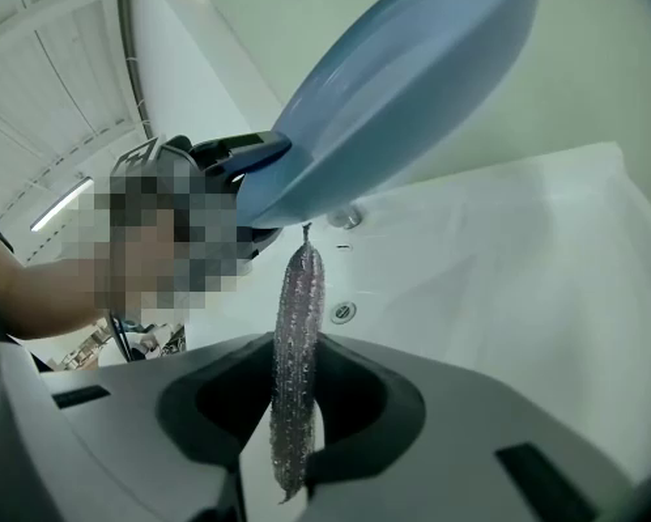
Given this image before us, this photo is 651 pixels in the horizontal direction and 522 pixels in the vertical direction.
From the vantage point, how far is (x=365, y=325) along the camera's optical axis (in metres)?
0.414

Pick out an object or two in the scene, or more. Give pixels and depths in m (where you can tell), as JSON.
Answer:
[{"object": "scrubber", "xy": [300, 339], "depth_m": 0.098}, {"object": "plate", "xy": [407, 81]}]

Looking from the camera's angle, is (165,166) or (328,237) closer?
(165,166)

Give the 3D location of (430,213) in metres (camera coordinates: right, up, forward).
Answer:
(0.197, 0.083, 0.344)

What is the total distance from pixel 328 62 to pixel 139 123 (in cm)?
289.9

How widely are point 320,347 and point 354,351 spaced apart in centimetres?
1.9

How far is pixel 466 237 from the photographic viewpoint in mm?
280

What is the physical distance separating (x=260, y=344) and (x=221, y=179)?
0.140 metres

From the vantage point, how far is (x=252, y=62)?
0.479 meters

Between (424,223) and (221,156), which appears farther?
(424,223)

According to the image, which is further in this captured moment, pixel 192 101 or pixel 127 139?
pixel 127 139

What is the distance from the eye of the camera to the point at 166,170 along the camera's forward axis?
0.110 m

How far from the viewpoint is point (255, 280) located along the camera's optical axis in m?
0.584

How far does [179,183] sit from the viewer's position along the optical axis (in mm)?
113

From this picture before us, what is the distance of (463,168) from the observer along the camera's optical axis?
15.61 inches

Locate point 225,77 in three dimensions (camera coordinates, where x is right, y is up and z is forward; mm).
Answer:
(-326, 624, 449)

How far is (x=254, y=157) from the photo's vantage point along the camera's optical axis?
0.162m

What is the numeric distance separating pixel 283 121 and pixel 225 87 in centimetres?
56.8
